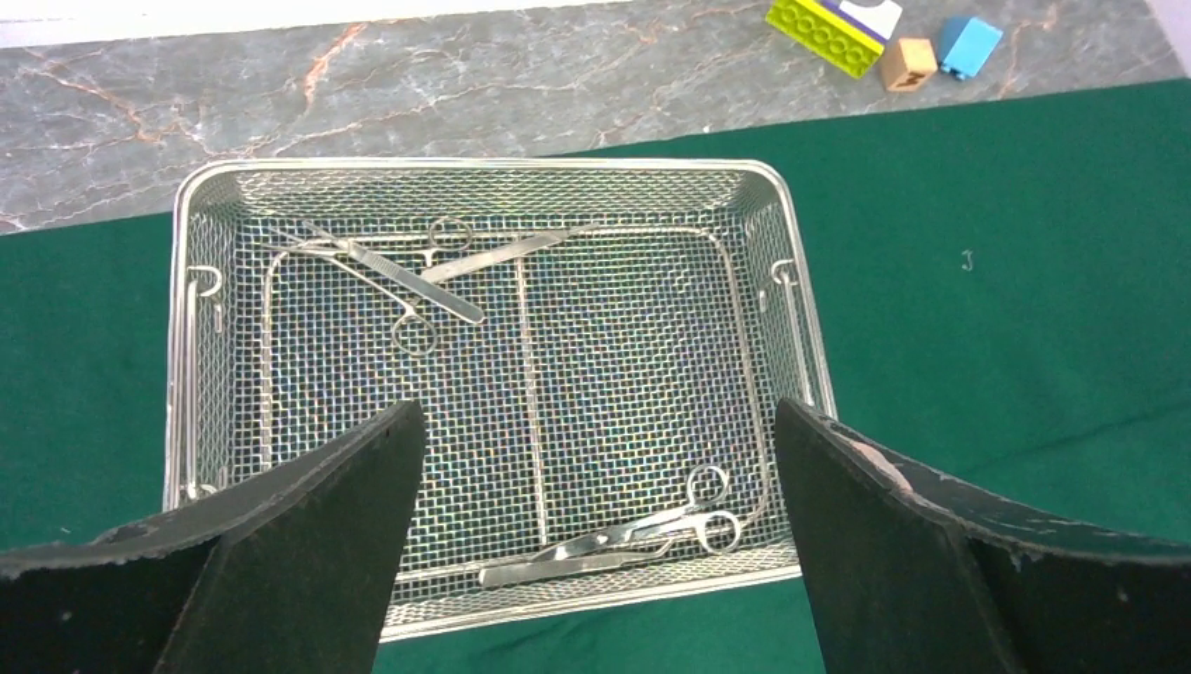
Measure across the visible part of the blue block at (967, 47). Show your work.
Actual size ~ 4.5 cm
Edge pixels: (941, 33), (986, 58)
Apparent size = sqrt((986 - 941)**2 + (58 - 33)**2) = 51 px
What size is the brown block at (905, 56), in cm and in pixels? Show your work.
Actual size ~ 4.4 cm
Edge pixels: (900, 38), (914, 90)
Apparent size = sqrt((914 - 900)**2 + (90 - 38)**2) = 54 px
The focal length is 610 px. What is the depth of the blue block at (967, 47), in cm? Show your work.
Depth = focal length * actual size / apparent size = 610 * 4.5 / 51 = 53.8 cm
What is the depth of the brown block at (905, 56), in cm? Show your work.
Depth = focal length * actual size / apparent size = 610 * 4.4 / 54 = 49.7 cm
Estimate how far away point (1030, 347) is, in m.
0.481
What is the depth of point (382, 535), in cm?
12.0
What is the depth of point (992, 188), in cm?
51.6
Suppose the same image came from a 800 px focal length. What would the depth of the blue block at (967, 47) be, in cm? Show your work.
Depth = focal length * actual size / apparent size = 800 * 4.5 / 51 = 70.6 cm
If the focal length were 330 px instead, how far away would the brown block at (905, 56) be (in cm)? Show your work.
Depth = focal length * actual size / apparent size = 330 * 4.4 / 54 = 26.9 cm
